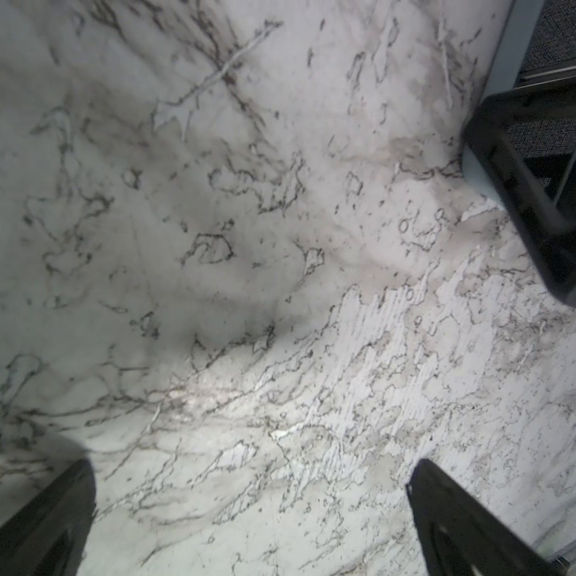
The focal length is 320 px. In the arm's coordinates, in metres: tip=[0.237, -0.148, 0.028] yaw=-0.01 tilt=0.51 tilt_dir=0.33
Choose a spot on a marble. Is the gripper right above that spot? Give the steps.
Marble: pixel (142, 241)
Where the gripper would land: (213, 428)
Offset right in the image ≈ -0.019 m
Offset up in the image ≈ 0.064 m
Image right, in the arm's axes = (cos(yaw), sin(yaw)) = (cos(-0.01), sin(-0.01)) = (1.000, -0.010)
Image up, in the arm's axes = (-sin(yaw), cos(yaw)) = (0.010, 1.000)
Move = offset right × image right + offset up × image up = -0.019 × (1.000, -0.010) + 0.064 × (0.010, 1.000) = (-0.018, 0.064) m
New position = tip + move = (0.237, -0.148) + (-0.018, 0.064) = (0.219, -0.084) m
Length of the move = √((-0.018)² + 0.064²) = 0.066 m
Lined up (within 0.02 m)? 0.066 ≥ 0.02, so no
